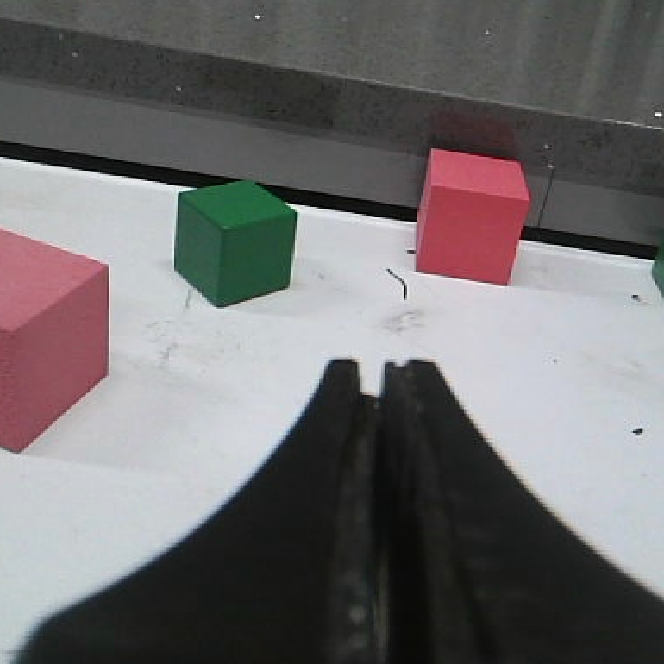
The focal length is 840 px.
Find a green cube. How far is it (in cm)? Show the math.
Pixel: (235, 231)
Opposite edges: (175, 244), (294, 244)
Apparent span = 294 - 175 = 119 px
Actual span ~ 6.5 cm
Depth = focal length * actual span / apparent span = 840 * 6.5 / 119 = 45.9 cm
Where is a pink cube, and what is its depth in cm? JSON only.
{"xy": [0, 323], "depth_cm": 31.7}
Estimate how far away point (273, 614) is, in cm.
6.0
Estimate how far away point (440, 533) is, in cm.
7.7
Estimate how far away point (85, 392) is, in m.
0.375
